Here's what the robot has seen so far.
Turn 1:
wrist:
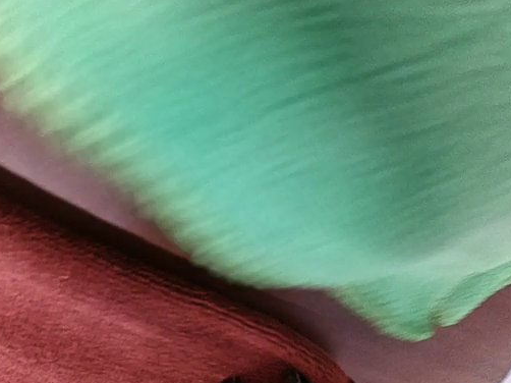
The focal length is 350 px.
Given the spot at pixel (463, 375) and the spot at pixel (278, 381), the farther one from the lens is the spot at pixel (463, 375).
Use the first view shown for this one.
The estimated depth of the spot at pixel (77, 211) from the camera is 7.4 cm.
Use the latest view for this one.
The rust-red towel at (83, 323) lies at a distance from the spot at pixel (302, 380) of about 6.2 cm.
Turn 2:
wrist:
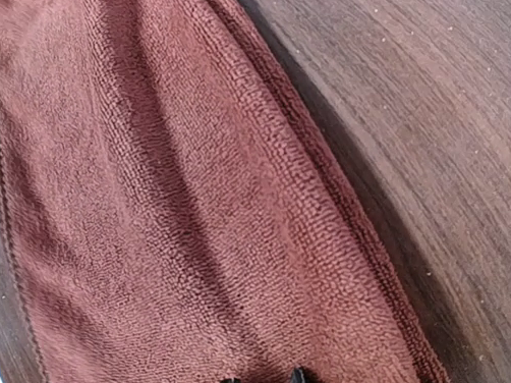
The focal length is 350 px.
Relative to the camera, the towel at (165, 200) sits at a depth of 11.6 cm.
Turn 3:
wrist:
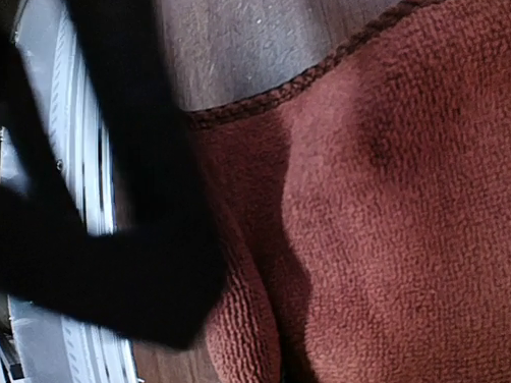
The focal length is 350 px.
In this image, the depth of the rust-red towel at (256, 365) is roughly 7.7 cm.
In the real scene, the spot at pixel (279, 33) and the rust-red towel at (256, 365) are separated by 9.8 cm, point to point.
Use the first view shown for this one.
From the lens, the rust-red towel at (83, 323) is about 7.6 cm away.
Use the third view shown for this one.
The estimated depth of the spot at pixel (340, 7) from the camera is 8.9 cm.
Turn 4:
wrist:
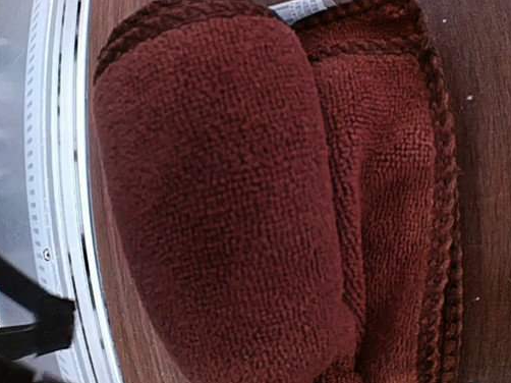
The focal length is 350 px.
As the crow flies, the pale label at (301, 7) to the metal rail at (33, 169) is 26.4 cm.
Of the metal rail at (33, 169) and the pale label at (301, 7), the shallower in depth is the pale label.
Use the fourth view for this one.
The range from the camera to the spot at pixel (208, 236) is 6.2 cm.
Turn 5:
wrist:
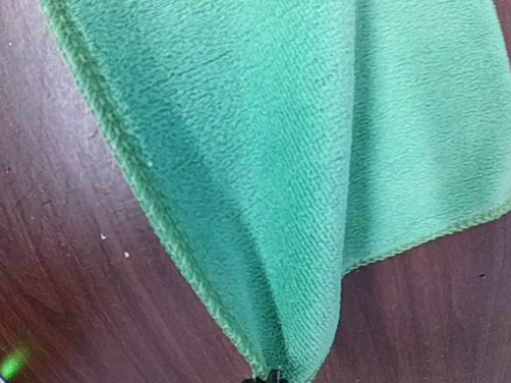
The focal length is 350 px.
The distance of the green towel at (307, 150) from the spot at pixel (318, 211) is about 1.7 cm.
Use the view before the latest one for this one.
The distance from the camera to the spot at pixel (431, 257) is 7.0 cm.
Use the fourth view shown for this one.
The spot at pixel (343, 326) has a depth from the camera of 6.9 cm.
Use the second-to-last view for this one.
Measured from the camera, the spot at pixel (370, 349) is 7.5 cm away.
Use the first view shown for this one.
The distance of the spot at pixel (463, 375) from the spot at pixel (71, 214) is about 15.5 cm.
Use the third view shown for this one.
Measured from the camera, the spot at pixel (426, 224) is 6.7 cm away.
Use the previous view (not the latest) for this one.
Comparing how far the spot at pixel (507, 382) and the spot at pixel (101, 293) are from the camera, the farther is the spot at pixel (101, 293).
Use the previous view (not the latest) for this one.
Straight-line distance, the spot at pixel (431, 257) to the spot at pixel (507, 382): 4.9 cm.
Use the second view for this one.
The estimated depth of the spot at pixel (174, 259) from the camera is 11.3 cm.
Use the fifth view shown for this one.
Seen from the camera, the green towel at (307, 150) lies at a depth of 9.2 cm.
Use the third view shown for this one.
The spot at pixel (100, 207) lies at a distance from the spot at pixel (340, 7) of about 16.6 cm.
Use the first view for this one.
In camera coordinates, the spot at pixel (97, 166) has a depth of 7.3 cm.
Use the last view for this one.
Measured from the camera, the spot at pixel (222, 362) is 14.8 cm away.
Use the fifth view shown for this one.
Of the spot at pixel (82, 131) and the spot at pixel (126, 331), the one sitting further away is the spot at pixel (126, 331).
